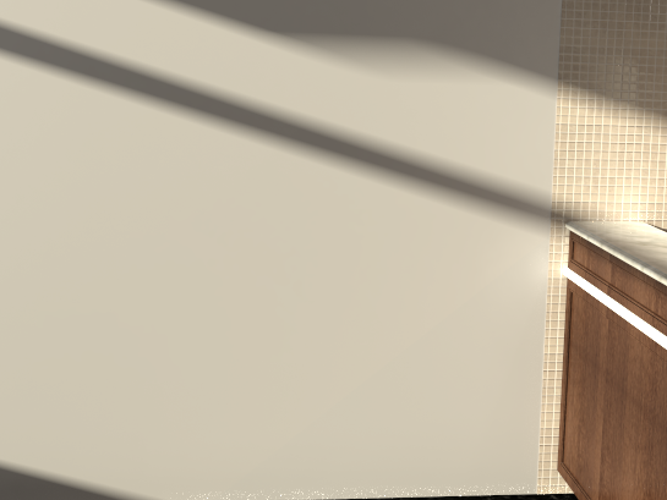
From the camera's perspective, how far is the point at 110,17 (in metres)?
3.85

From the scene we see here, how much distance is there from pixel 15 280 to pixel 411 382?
151 centimetres

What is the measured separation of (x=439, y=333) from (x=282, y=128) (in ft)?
3.25

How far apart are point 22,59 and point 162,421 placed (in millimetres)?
1417

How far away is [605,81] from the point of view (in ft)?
13.2

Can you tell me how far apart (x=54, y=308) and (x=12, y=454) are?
1.84 ft

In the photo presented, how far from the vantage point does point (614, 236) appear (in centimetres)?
380

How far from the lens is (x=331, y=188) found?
403 cm

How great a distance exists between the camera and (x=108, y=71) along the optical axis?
3.89 meters

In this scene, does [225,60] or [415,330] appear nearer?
[225,60]

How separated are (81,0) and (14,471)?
173 cm

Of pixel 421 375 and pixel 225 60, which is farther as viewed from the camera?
pixel 421 375

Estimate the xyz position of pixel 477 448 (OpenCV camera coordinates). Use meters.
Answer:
(0.57, 0.77, 4.27)

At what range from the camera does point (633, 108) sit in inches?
160

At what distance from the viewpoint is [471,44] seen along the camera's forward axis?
13.0 ft

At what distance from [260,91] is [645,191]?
154 centimetres

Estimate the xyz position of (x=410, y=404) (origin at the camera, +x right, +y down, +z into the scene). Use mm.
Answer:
(299, 589, 4215)

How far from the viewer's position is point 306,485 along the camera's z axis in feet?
13.9

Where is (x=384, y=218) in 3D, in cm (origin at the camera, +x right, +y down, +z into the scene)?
(19, -12, 407)

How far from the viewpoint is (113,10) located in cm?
385

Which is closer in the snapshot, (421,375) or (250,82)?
(250,82)
